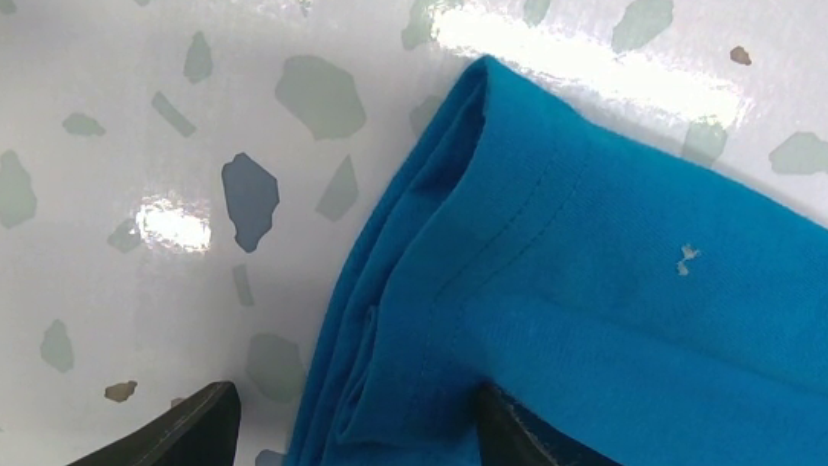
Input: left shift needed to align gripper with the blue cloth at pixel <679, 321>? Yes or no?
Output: No
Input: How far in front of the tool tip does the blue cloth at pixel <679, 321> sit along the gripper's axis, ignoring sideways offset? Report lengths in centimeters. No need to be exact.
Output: 1 centimeter
